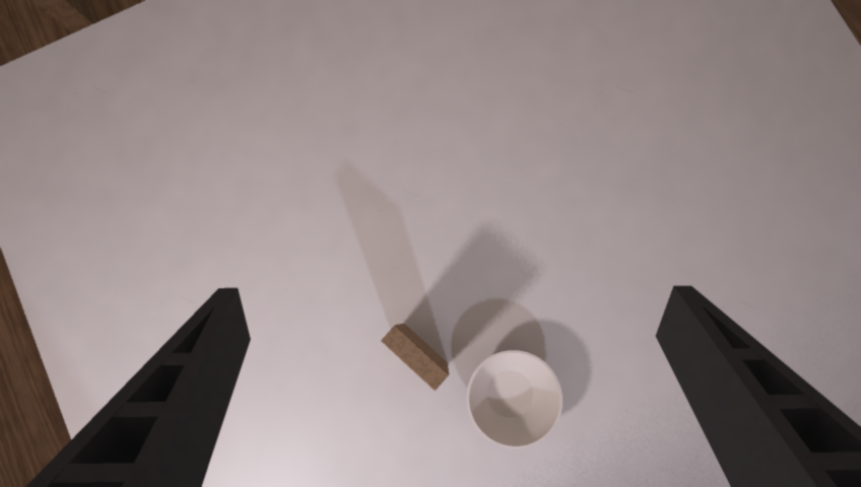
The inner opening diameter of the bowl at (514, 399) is 0.09 m.
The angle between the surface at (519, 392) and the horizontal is 0°.
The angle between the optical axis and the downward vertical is 8°.
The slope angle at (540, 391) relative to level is 48°.
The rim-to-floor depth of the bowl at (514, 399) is 0.04 m.
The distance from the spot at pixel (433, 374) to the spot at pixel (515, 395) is 0.15 m.
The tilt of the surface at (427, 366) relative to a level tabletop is 0°.
